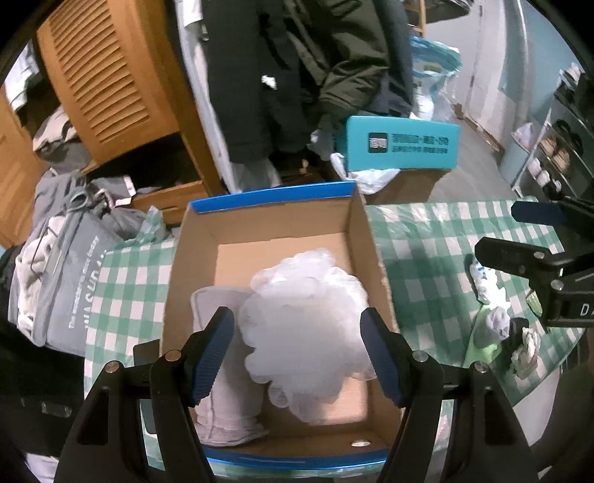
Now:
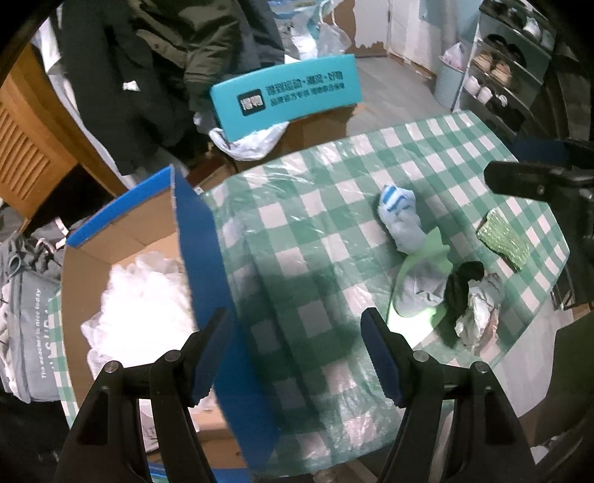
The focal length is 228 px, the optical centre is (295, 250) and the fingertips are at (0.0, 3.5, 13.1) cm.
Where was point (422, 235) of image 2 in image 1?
[496, 291]
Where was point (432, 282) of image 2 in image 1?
[502, 324]
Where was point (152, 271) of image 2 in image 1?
[334, 267]
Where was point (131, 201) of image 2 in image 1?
[292, 195]
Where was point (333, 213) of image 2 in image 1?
[442, 260]
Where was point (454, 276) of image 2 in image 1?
[513, 323]
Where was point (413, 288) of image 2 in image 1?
[491, 325]
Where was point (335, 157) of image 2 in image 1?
[445, 216]
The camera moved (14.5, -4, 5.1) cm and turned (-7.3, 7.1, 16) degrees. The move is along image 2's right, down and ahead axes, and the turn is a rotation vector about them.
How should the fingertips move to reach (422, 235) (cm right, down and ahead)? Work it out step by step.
Match in image 1: (496, 291)
Lens distortion: too large to triangulate
Depth by eye: about 24.5 cm
Right of the camera: about 15.3 cm
Down from the camera: about -1.8 cm
From the fingertips = (right, down, depth) - fingertips = (15.3, -1.8, 24.5) - (0.0, 3.5, 13.1) = (15.3, -5.3, 11.4) cm
Between the fingers? no
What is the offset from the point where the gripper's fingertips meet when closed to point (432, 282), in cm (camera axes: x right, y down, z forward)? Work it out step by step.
Match in image 1: (502, 324)
Lens distortion: noticeable, but triangulation still works here
With the camera's turn undone = (502, 324) rotated by (7.3, -7.1, -16) degrees = (460, 239)
Shift in y = 239 - 282 = -43 px
Pixels from centre = 239 - 250 = -11 px
Depth = (focal length * move down - pixels from centre * move ahead) / shift = (228 * (-4) - (-11) * 5.1) / (-43) = (-912 - (-56.1)) / (-43) = -855.9 / (-43) = 19.9 cm
Right of the camera: about 13.8 cm
Down from the camera: about 3.3 cm
From the fingertips = (right, down, depth) - fingertips = (13.8, 3.3, 19.9) - (0.0, 3.5, 13.1) = (13.8, -0.2, 6.8) cm
Between the fingers? no
